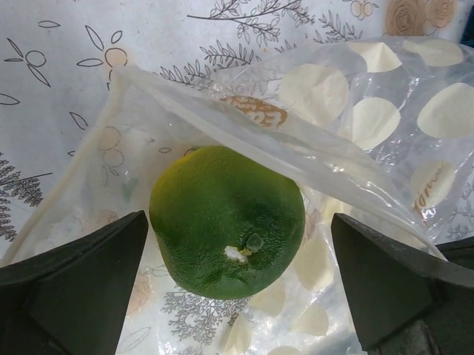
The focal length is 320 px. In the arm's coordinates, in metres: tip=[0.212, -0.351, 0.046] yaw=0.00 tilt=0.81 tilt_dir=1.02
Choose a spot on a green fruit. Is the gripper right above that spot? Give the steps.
Green fruit: pixel (226, 206)
Where the gripper would land: (237, 220)
Offset right in the image ≈ -0.011 m
Offset up in the image ≈ 0.012 m
Image right, in the arm's axes = (cos(yaw), sin(yaw)) = (cos(0.00), sin(0.00)) = (1.000, 0.000)
Image up, in the arm's axes = (-sin(yaw), cos(yaw)) = (0.000, 1.000)
Move = offset right · image right + offset up · image up = -0.011 · (1.000, 0.000) + 0.012 · (0.000, 1.000) = (-0.011, 0.012) m
Goal = tip + move = (0.212, -0.351) + (-0.011, 0.012) = (0.201, -0.339) m
Length of the move = √((-0.011)² + 0.012²) = 0.016 m
Lined up (within 0.02 m)? 0.016 < 0.02, so yes
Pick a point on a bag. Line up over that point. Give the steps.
Bag: pixel (352, 114)
Where the gripper would land: (237, 220)
Offset right in the image ≈ 0.060 m
Offset up in the image ≈ 0.049 m
Image right, in the arm's axes = (cos(yaw), sin(yaw)) = (cos(0.00), sin(0.00)) = (1.000, 0.000)
Image up, in the arm's axes = (-sin(yaw), cos(yaw)) = (0.000, 1.000)
Move = offset right · image right + offset up · image up = 0.060 · (1.000, 0.000) + 0.049 · (0.000, 1.000) = (0.060, 0.049) m
Goal = tip + move = (0.212, -0.351) + (0.060, 0.049) = (0.272, -0.302) m
Length of the move = √(0.060² + 0.049²) = 0.077 m
Lined up to begin with (within 0.02 m)? 0.077 ≥ 0.02, so no
